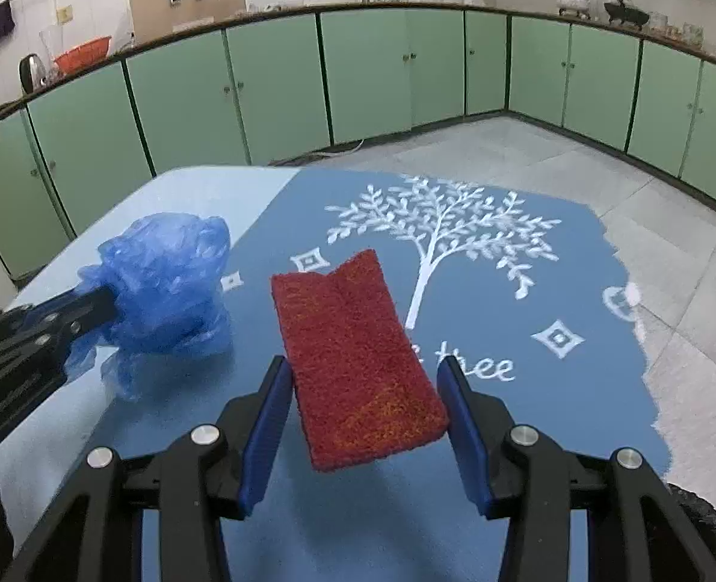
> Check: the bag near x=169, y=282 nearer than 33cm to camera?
Yes.
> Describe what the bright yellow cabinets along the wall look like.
The cabinets are not bright yellow; they are pale green with small round knobs.
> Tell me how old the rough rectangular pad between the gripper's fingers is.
I can't tell the pad's age from the photo.
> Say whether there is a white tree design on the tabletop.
Yes, a white tree with leafy branches is shown on the tabletop.
